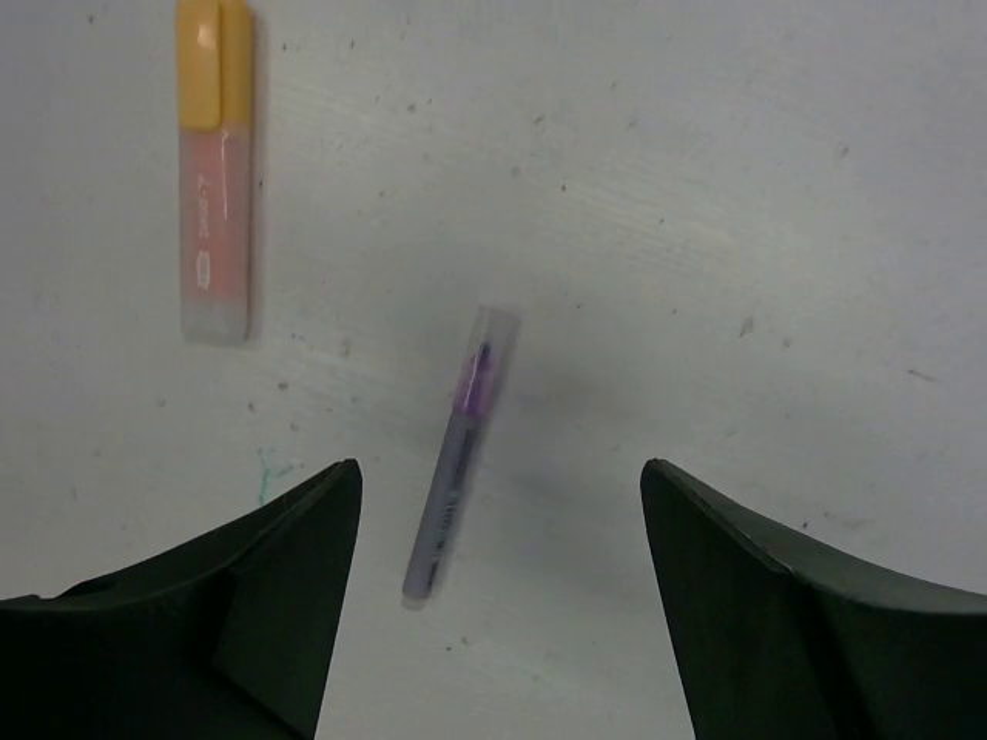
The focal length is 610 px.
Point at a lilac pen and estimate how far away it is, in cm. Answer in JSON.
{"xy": [495, 330], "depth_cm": 21.9}
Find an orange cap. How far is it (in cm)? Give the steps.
Pixel: (213, 30)
Opposite edges: (178, 65), (252, 65)
Apparent size = 252 - 178 = 74 px
True size ≈ 2.3 cm
Distance from the camera = focal length · true size / apparent size = 610 · 2.3 / 74 = 19.0 cm
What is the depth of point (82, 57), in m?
0.214
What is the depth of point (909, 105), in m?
0.196
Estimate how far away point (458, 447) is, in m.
0.227
